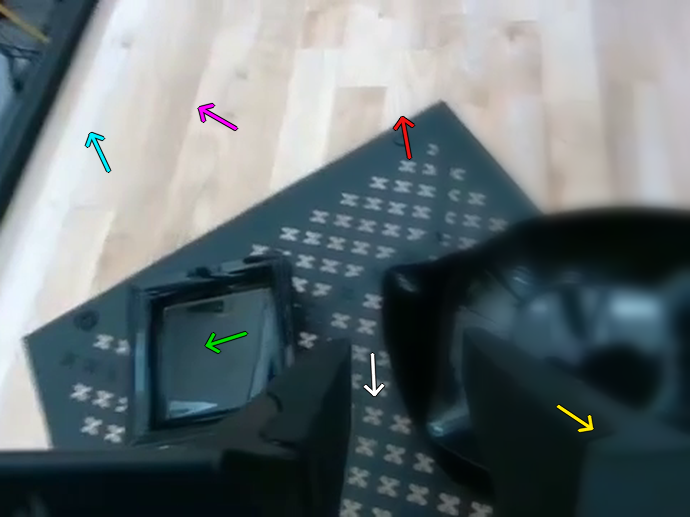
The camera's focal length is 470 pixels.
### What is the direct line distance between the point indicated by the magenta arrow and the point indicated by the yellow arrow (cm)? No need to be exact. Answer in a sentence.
The point indicated by the magenta arrow and the point indicated by the yellow arrow are 47 cm apart.

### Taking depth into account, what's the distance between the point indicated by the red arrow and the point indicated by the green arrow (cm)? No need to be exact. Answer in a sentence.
Measured point to point, the point indicated by the red arrow and the point indicated by the green arrow are 30 cm apart.

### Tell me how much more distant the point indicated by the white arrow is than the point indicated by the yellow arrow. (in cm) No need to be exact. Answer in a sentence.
Compared with the point indicated by the yellow arrow, the point indicated by the white arrow is farther from the lens by 12 cm.

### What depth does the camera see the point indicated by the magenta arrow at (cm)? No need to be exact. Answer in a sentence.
Along the camera's viewing axis, the point indicated by the magenta arrow is 46 cm out.

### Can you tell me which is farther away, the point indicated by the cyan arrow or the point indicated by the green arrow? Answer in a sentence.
For the point indicated by the cyan arrow versus the point indicated by the green arrow, the deeper object is the point indicated by the cyan arrow.

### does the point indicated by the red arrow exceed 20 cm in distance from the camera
Yes.

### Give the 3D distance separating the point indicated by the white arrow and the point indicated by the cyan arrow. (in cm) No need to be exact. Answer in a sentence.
The Euclidean distance from the point indicated by the white arrow to the point indicated by the cyan arrow measures 42 cm.

